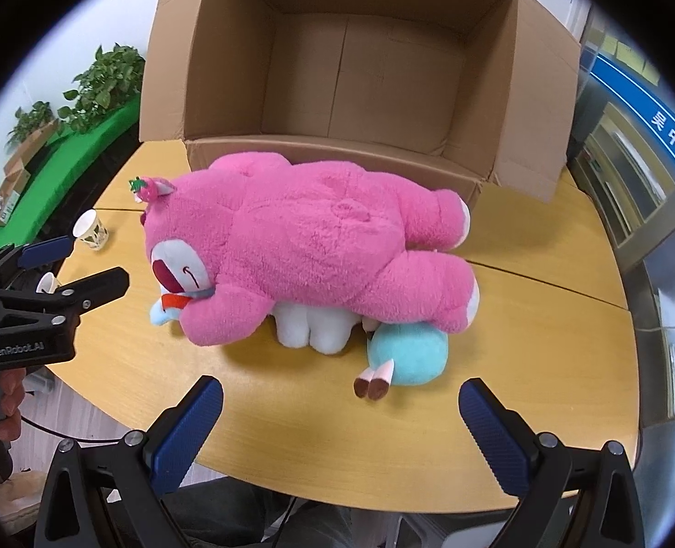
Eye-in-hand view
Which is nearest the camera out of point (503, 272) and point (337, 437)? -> point (337, 437)
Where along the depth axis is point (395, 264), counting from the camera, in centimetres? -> 23.9
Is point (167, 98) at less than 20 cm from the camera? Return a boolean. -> False
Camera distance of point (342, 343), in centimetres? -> 34.7
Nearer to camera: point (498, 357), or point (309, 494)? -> point (309, 494)
